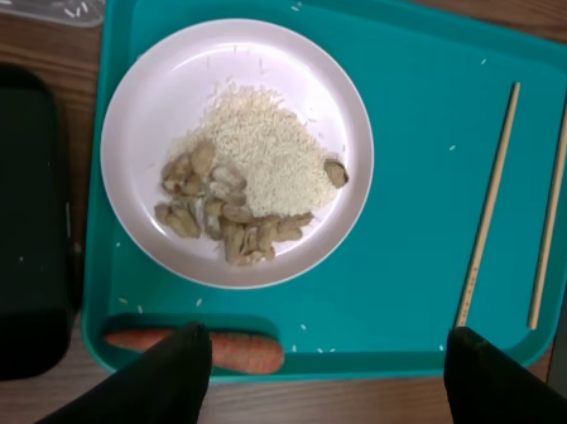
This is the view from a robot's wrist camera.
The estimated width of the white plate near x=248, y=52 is 18.6 centimetres.
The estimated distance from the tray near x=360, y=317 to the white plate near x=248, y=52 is 22.9 centimetres.
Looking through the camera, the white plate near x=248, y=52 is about 28.6 centimetres away.
